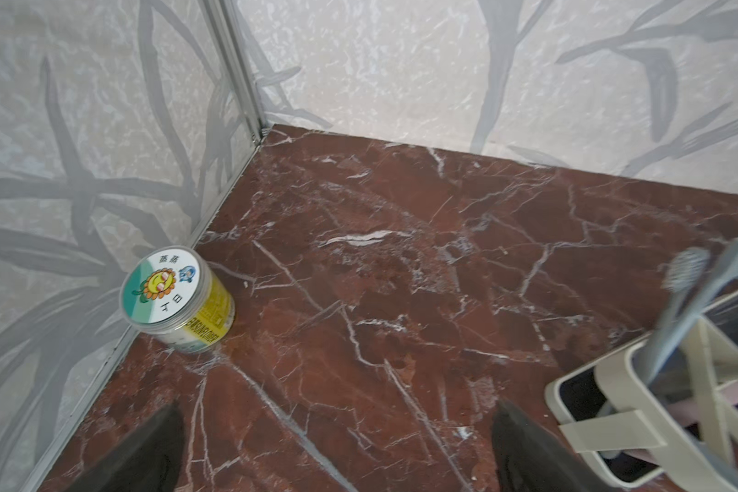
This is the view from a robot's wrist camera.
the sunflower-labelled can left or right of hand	left
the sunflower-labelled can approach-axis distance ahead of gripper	6.8 in
